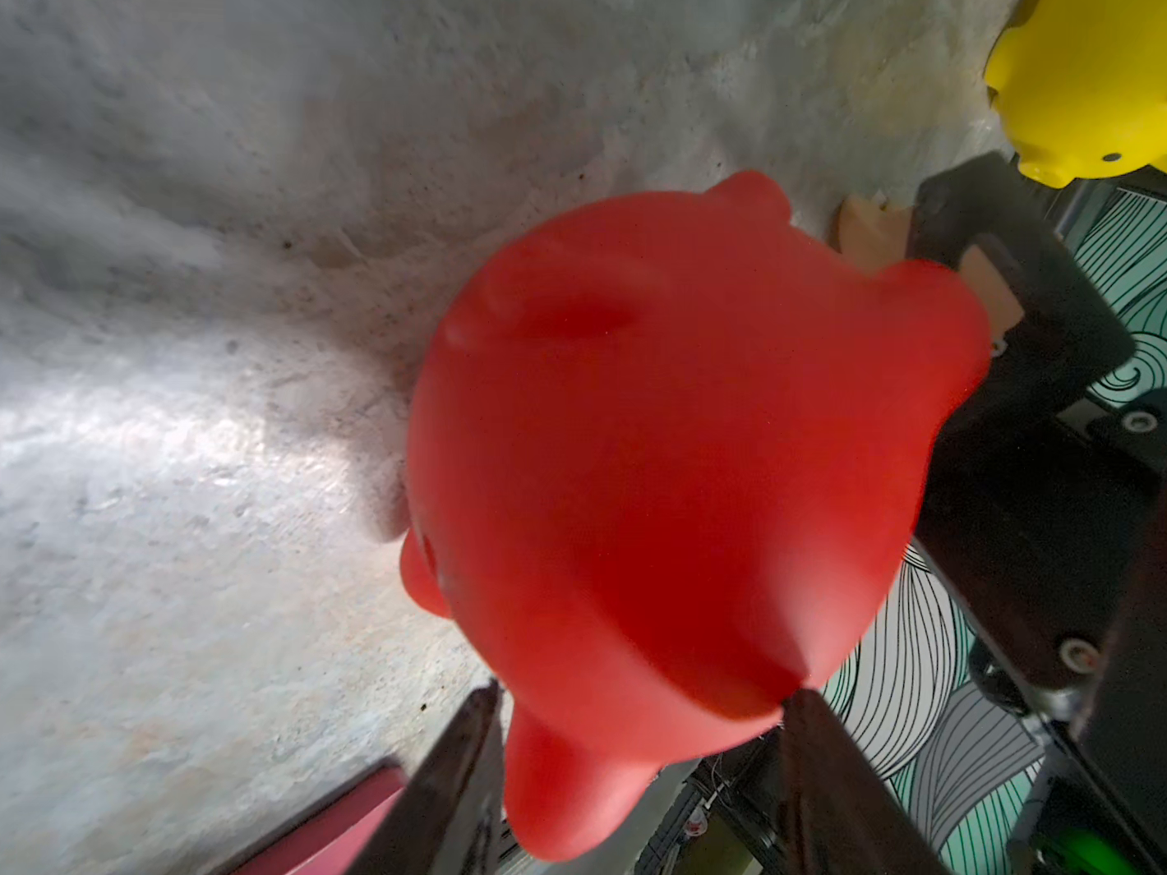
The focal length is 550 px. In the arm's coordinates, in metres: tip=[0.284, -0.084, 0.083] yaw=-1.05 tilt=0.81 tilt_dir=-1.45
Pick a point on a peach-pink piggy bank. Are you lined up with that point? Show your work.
Peach-pink piggy bank: pixel (867, 232)
Spot straight below the gripper: (634, 706)
Offset right in the picture ≈ 0.211 m
Offset up in the picture ≈ -0.020 m (measured parallel to the ground, though from here the point appears above the landing spot)
Picture right, in the arm's axes = (cos(yaw), sin(yaw)) = (cos(-1.05), sin(-1.05)) = (0.498, -0.867)
Picture up, in the arm's axes = (-sin(yaw), cos(yaw)) = (0.867, 0.498)
Move = offset right × picture right + offset up × picture up = 0.211 × (0.498, -0.867) + (-0.020) × (0.867, 0.498) = (0.088, -0.193) m
Target = tip + move = (0.284, -0.084) + (0.088, -0.193) = (0.372, -0.277) m
Length of the move = √(0.088² + (-0.193)²) = 0.212 m
Lined up (within 0.02 m)? 0.212 ≥ 0.02, so no
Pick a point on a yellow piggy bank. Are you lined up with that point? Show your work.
Yellow piggy bank: pixel (1121, 43)
Spot straight below the gripper: (634, 706)
Offset right in the picture ≈ 0.352 m
Offset up in the picture ≈ 0.035 m
Picture right, in the arm's axes = (cos(yaw), sin(yaw)) = (cos(-1.05), sin(-1.05)) = (0.498, -0.867)
Picture up, in the arm's axes = (-sin(yaw), cos(yaw)) = (0.867, 0.498)
Move = offset right × picture right + offset up × picture up = 0.352 × (0.498, -0.867) + 0.035 × (0.867, 0.498) = (0.206, -0.288) m
Target = tip + move = (0.284, -0.084) + (0.206, -0.288) = (0.490, -0.372) m
Length of the move = √(0.206² + (-0.288)²) = 0.354 m
Lined up (within 0.02 m)? 0.354 ≥ 0.02, so no
